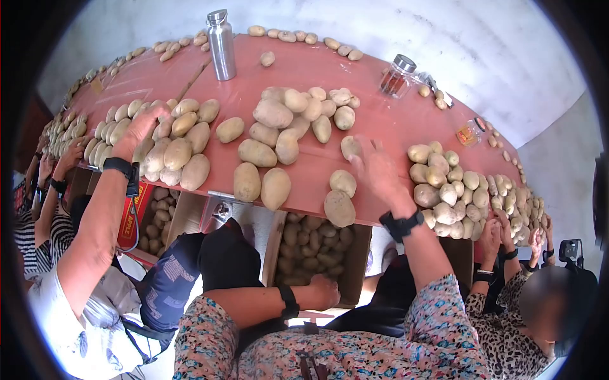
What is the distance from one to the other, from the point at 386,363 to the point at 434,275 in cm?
18.0

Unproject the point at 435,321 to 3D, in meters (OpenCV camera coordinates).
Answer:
(0.186, 0.179, 0.209)

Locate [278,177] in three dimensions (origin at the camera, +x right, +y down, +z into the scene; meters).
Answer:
(-0.065, -0.049, 0.376)

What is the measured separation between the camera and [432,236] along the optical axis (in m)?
0.306

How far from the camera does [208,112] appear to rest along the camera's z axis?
407mm

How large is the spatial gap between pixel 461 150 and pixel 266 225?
2.942 feet

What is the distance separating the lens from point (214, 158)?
42.5cm

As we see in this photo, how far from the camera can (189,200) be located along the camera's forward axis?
54.0cm

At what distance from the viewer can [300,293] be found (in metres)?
0.338

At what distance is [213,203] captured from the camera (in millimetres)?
764

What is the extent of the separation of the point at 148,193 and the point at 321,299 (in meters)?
0.772

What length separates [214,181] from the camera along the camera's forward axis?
41.9 centimetres

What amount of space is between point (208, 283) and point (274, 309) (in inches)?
5.51

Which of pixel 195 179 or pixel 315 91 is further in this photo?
pixel 315 91

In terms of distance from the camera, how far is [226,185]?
42.2 centimetres

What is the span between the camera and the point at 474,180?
41.0cm

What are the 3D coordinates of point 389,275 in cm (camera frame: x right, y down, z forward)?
(21.8, 20.6, 49.4)

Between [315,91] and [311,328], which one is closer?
[311,328]

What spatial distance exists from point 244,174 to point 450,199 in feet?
1.559

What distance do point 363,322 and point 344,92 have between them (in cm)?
61.8
